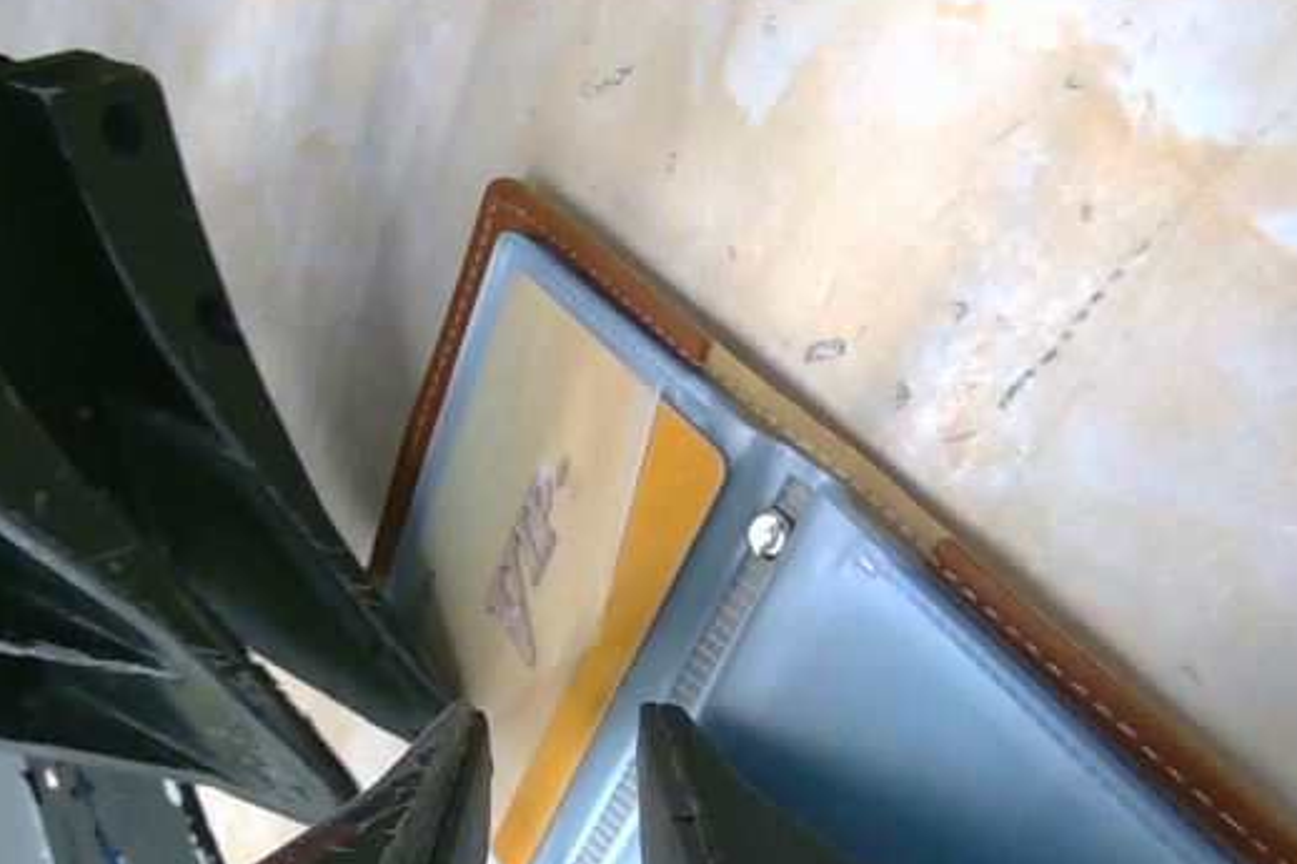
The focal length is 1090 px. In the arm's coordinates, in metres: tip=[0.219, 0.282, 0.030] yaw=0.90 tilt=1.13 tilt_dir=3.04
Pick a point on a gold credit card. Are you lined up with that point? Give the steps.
Gold credit card: pixel (577, 484)
Going straight down, the gripper lands at: (634, 715)
Offset right in the picture: about -0.010 m
Offset up in the picture: about 0.033 m
Picture right, in the arm's axes = (cos(yaw), sin(yaw)) = (cos(0.90), sin(0.90)) = (0.622, 0.783)
Picture up, in the arm's axes = (-sin(yaw), cos(yaw)) = (-0.783, 0.622)
Move = offset right * picture right + offset up * picture up = -0.010 * (0.622, 0.783) + 0.033 * (-0.783, 0.622) = (-0.032, 0.013) m
Target = tip + move = (0.219, 0.282) + (-0.032, 0.013) = (0.187, 0.295) m
Length of the move = sqrt((-0.032)^2 + 0.013^2) = 0.035 m
Lined up (within 0.02 m)? 0.035 >= 0.02, so no
